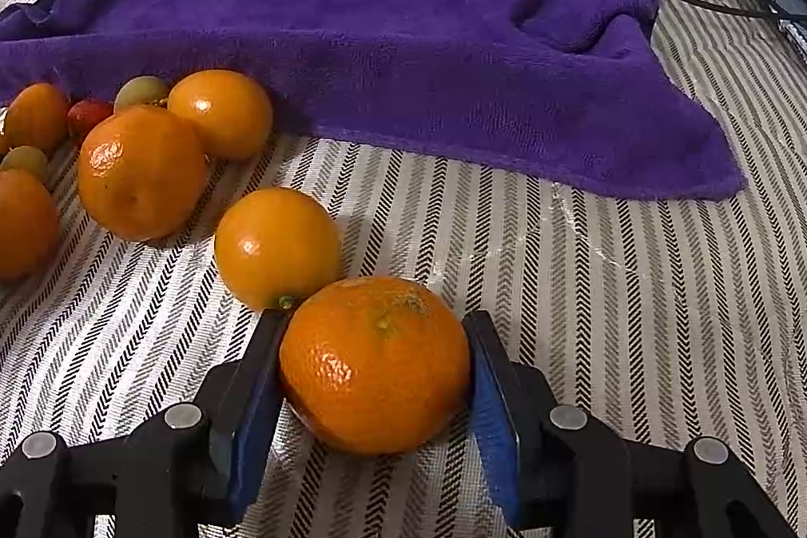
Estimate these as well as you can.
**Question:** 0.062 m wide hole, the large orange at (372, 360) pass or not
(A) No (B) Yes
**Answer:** (B) Yes

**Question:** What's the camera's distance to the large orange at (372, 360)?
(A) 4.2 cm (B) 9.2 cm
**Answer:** (B) 9.2 cm

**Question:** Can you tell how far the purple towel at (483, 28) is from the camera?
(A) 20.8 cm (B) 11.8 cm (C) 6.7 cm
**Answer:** (A) 20.8 cm

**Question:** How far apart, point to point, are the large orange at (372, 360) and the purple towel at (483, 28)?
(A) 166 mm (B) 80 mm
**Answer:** (A) 166 mm

